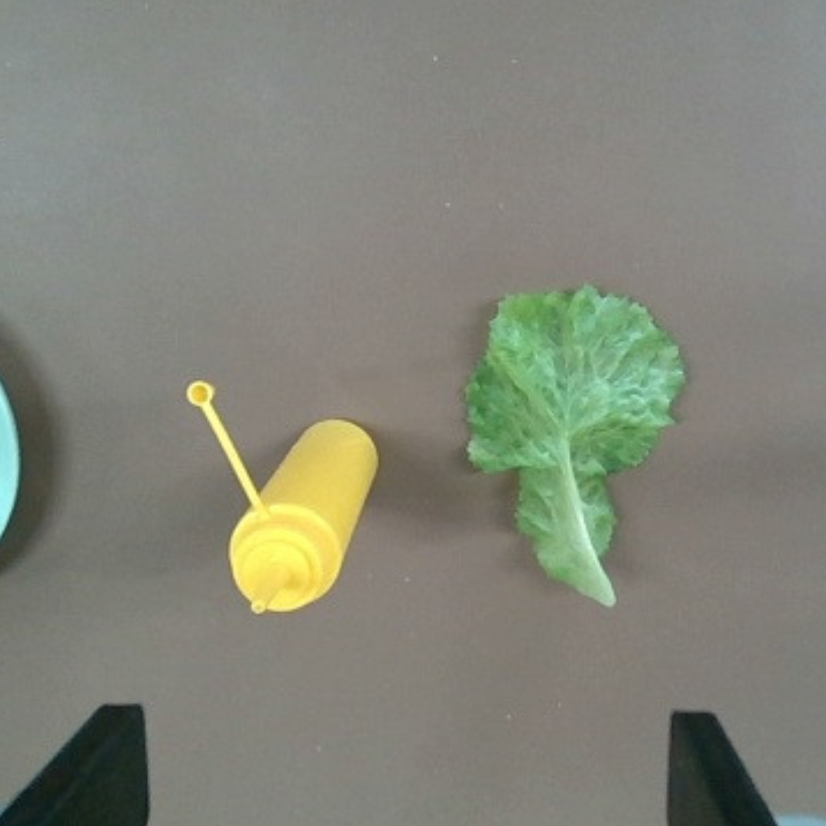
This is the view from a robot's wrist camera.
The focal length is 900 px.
Q1. With the camera turned upside down around its lens axis, which side of the yellow squeeze bottle near (291, 541) would the green lettuce leaf be on, right or left?
A1. Left

Q2. A vertical partition drawn in the image halfway between the yellow squeeze bottle near (291, 541) and the green lettuce leaf splits the picture in two. Which part holds the yellow squeeze bottle near (291, 541): right or left?
A2. Left

Q3. Viewed upside down, would the green lettuce leaf look higher in the photo than the yellow squeeze bottle near (291, 541)?
A3. No

Q4. If the picture loses rows of pixels from its bottom, does the yellow squeeze bottle near (291, 541) outlast the green lettuce leaf?
A4. No

